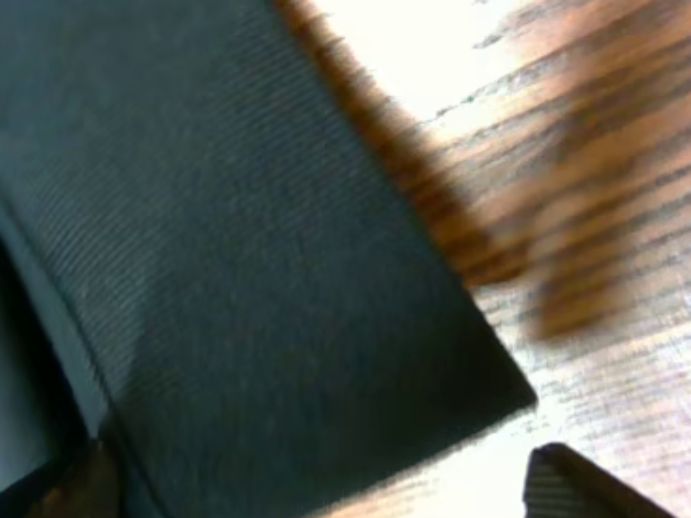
Sideways adjustment for the black garment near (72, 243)? -> left 4.8 centimeters
The black garment — how far ahead of the fingertips along the approach axis? -> around 3.6 centimeters
